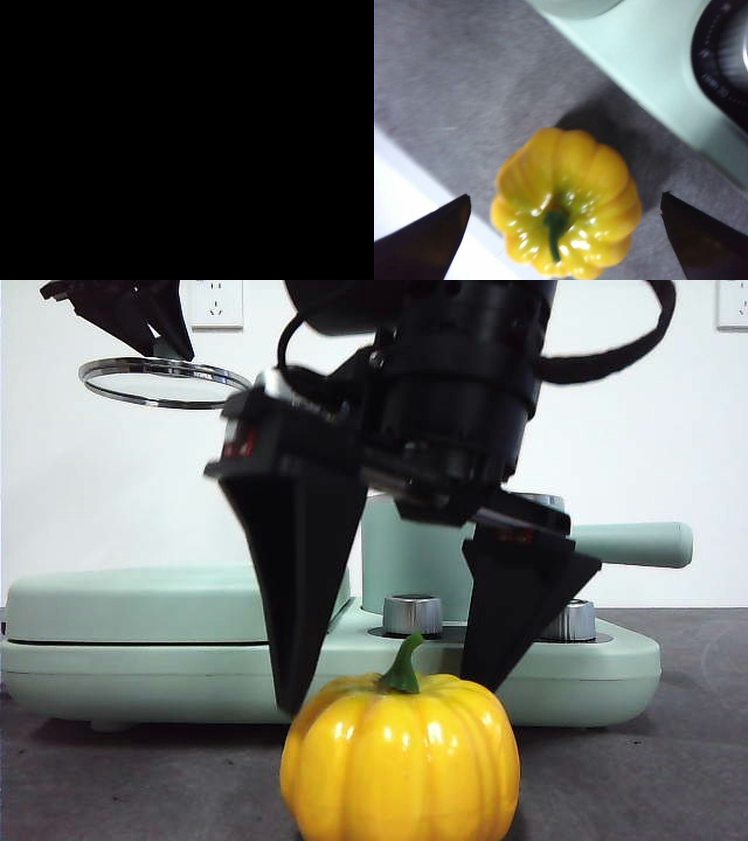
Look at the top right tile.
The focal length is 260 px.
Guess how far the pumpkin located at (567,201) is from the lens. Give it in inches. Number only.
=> 4.9
